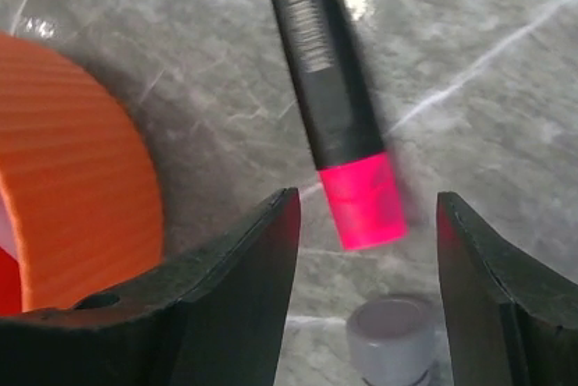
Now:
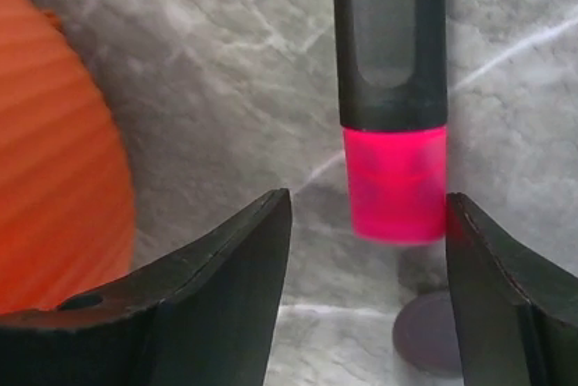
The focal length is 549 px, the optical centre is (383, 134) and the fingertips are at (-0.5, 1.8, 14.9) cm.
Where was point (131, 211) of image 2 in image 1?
[161, 243]
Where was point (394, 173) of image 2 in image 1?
[355, 193]
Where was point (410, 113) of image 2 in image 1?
[355, 148]
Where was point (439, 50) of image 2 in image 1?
[367, 108]
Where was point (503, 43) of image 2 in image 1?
[412, 103]
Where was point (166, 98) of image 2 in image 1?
[190, 155]
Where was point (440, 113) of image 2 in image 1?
[377, 146]
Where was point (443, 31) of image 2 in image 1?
[368, 96]
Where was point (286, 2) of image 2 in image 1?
[268, 85]
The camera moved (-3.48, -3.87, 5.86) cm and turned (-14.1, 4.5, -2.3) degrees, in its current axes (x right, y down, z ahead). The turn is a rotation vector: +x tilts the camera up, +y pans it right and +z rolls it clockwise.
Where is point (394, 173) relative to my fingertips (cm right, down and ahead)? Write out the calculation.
Same point in image 1: (355, 193)
Lens distortion: small
Corrected for the turn = (355, 193) rotated by (14.1, -4.5, 2.3) degrees = (311, 55)
Shift in y = 55 − 173 = -118 px
Pixels from centre = 55 − 134 = -79 px
Depth = (focal length × move down − pixels from centre × move ahead) ÷ shift = (549 × (-3.87) − (-79) × 5.86) ÷ (-118) = (-2124.63 − (-462.94)) ÷ (-118) = -1661.69 ÷ (-118) = 14.1 cm
Right of the camera = (x − centre x) × depth ÷ focal length = (394 − 383) × 14.1 ÷ 549 = 0.3 cm
Down from the camera = (y − centre y) × depth ÷ focal length = (173 − 134) × 14.1 ÷ 549 = 1.0 cm
Offset = (right, down, depth) − fingertips = (0.3, 1.0, 14.1) − (-0.5, 1.8, 14.9) = (0.8, -0.8, -0.8) cm
Between the fingers? maybe
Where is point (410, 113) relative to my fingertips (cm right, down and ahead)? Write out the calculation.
Same point in image 1: (355, 148)
Lens distortion: small
Corrected for the turn = (355, 148) rotated by (14.1, -4.5, 2.3) degrees = (312, 8)
Shift in y = 8 − 113 = -105 px
Pixels from centre = 8 − 134 = -126 px
Depth = (focal length × move down − pixels from centre × move ahead) ÷ shift = (549 × (-3.87) − (-126) × 5.86) ÷ (-105) = (-2124.63 − (-738.36)) ÷ (-105) = -1386.27 ÷ (-105) = 13.2 cm
Right of the camera = (x − centre x) × depth ÷ focal length = (410 − 383) × 13.2 ÷ 549 = 0.6 cm
Down from the camera = (y − centre y) × depth ÷ focal length = (113 − 134) × 13.2 ÷ 549 = -0.5 cm
Offset = (right, down, depth) − fingertips = (0.6, -0.5, 13.2) − (-0.5, 1.8, 14.9) = (1.1, -2.3, -1.7) cm
Between the fingers? no
